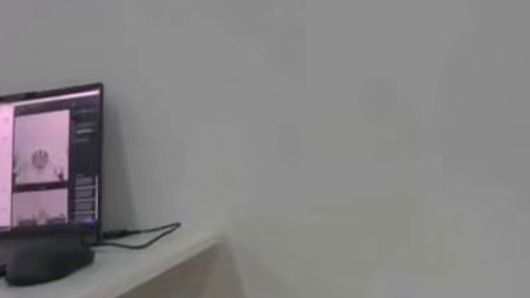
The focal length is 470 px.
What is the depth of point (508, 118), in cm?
63.2
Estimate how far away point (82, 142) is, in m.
0.756
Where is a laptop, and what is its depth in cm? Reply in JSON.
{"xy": [14, 145], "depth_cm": 78.7}
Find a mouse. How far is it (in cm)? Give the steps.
Position in the image: (46, 260)
Edge pixels: (6, 268), (93, 251)
Size in the image = √((93 − 6)² + (268 − 251)²) = 89 px
True size ≈ 9.6 cm
Depth = focal length × true size ÷ size in the image = 470 × 9.6 ÷ 89 = 50.7 cm
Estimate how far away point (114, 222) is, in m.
0.795
